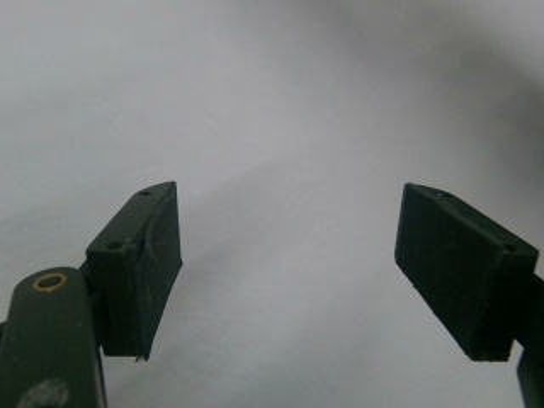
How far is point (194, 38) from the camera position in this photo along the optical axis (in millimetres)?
193

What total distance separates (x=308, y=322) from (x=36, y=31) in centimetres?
17.4

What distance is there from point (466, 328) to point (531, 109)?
0.905ft

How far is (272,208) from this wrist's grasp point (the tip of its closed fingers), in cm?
5.3

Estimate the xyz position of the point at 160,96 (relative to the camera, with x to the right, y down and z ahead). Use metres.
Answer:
(-0.052, -0.051, 0.169)

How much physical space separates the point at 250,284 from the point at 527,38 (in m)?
0.354

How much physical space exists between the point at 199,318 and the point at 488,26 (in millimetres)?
344

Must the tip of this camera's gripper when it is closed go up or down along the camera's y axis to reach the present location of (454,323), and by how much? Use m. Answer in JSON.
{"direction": "down", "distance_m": 0.021}

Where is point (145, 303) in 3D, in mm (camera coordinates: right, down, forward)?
(-25, 20, 72)

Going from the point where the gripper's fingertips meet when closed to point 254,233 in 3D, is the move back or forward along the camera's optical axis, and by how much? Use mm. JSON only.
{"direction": "forward", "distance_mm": 44}

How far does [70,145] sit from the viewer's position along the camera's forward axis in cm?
14.2

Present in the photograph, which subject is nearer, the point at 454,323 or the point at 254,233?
the point at 454,323

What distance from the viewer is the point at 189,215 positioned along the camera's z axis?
14.9cm

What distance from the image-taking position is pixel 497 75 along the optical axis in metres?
0.293

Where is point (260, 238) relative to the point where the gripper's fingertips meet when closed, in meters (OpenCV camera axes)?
(-0.009, 0.008, 0.044)

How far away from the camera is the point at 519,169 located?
250 mm

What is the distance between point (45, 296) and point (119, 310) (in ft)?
0.043

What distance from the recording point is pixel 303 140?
190mm

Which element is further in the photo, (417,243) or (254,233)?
(254,233)

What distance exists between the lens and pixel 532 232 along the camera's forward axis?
22.7cm

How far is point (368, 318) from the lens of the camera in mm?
160

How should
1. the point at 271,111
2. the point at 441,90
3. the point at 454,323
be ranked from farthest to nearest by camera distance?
the point at 441,90, the point at 271,111, the point at 454,323

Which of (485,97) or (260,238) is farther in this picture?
(485,97)

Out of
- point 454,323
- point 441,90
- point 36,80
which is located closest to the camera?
point 454,323

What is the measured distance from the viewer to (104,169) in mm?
144

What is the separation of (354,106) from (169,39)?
0.356 ft

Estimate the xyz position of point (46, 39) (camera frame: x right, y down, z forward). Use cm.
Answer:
(-10.2, -7.4, 15.8)
